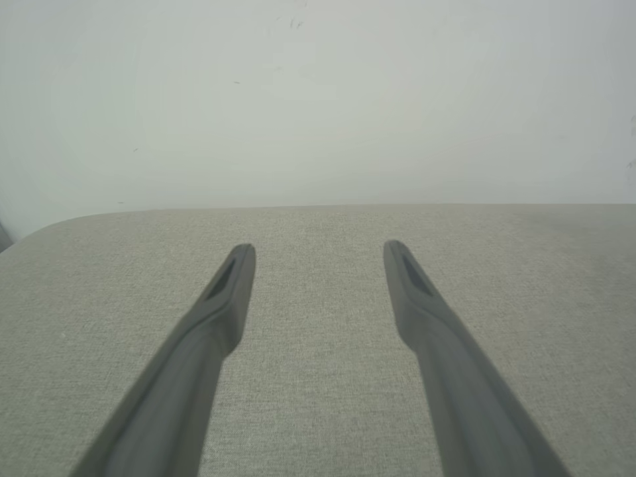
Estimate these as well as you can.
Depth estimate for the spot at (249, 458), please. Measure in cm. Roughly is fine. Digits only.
20

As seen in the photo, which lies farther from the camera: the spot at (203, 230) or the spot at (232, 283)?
spot at (203, 230)

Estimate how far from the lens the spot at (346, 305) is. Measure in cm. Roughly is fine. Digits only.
31

